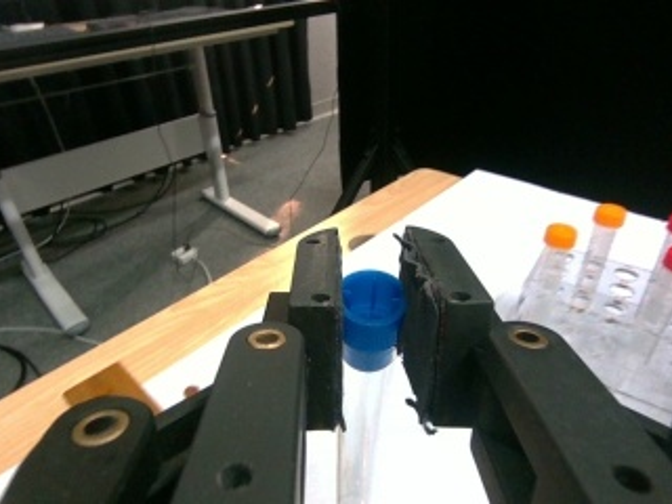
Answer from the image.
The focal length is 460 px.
Please compare the spot at pixel x=183, y=61 and the blue-capped tube at x=370, y=316 and say which is nearer to the camera.
A: the spot at pixel x=183, y=61
B: the blue-capped tube at x=370, y=316
Answer: B
What's the range from the camera to the spot at pixel x=343, y=97?
A: 0.88 metres
B: 1.53 metres
C: 0.29 metres
D: 0.51 metres
Answer: B
Is it the spot at pixel x=584, y=158 or the spot at pixel x=164, y=376 that's closer to the camera?
A: the spot at pixel x=164, y=376
B: the spot at pixel x=584, y=158
Answer: A
